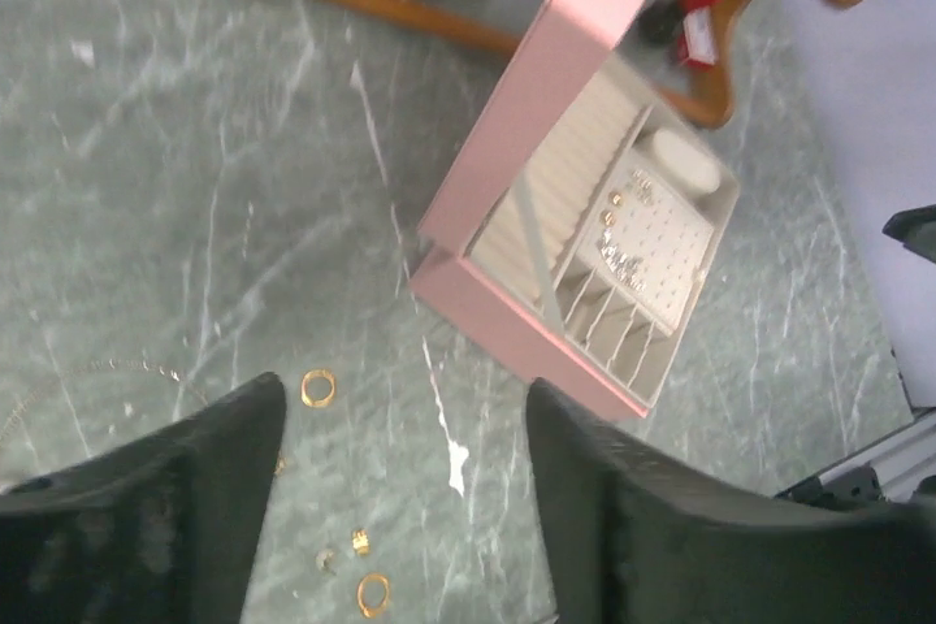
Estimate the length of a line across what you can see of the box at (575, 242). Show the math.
Real size ≈ 24.5 cm
Edges: (507, 367), (657, 95)
Size in the image = sqrt((657 - 507)^2 + (367 - 95)^2) = 311 px
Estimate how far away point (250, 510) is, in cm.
11.9
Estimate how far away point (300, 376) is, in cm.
36.2
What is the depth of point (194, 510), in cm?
9.0
